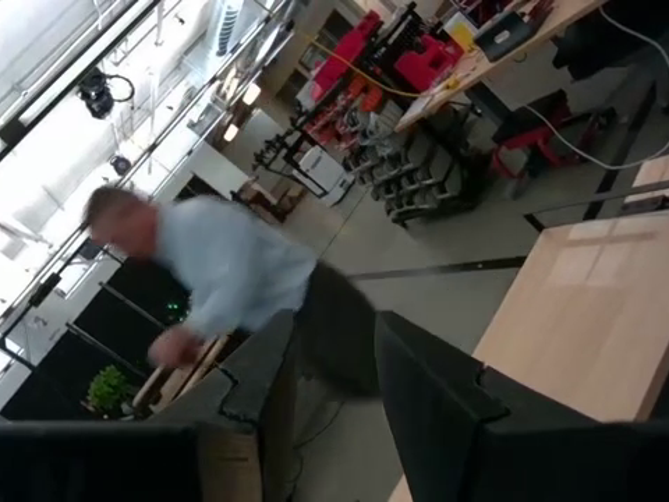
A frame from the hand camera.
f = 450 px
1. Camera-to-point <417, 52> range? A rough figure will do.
about 2.6 m
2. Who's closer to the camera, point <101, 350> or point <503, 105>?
point <503, 105>
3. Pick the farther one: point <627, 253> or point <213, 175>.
point <213, 175>
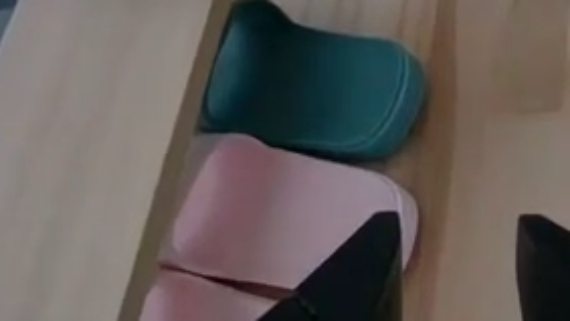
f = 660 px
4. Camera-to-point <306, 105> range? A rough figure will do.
about 0.4 m
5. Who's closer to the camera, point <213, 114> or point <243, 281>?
point <243, 281>
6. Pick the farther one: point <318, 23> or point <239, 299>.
point <318, 23>
